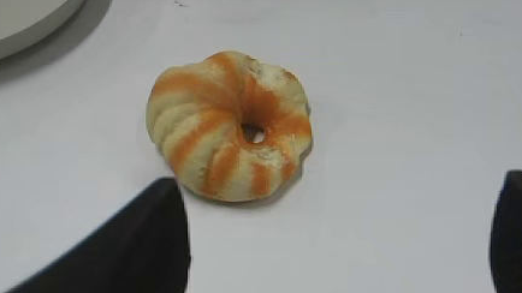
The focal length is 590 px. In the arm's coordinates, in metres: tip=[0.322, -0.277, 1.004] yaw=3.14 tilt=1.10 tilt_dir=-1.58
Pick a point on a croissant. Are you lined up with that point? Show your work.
Croissant: pixel (230, 142)
Spot straight below the gripper: below the picture
Gap right in the picture ≈ -0.061 m
Gap up in the picture ≈ 0.142 m
Picture right, in the arm's axes = (cos(yaw), sin(yaw)) = (cos(3.14), sin(3.14)) = (-1.000, 0.002)
Picture up, in the arm's axes = (-sin(yaw), cos(yaw)) = (-0.002, -1.000)
Move = gap right × picture right + gap up × picture up = -0.061 × (-1.000, 0.002) + 0.142 × (-0.002, -1.000) = (0.061, -0.142) m
Target = tip + move = (0.322, -0.277) + (0.061, -0.142) = (0.383, -0.419) m
Distance to move = √(0.061² + (-0.142)²) = 0.155 m
Lined up (within 0.02 m)? 0.155 ≥ 0.02, so no
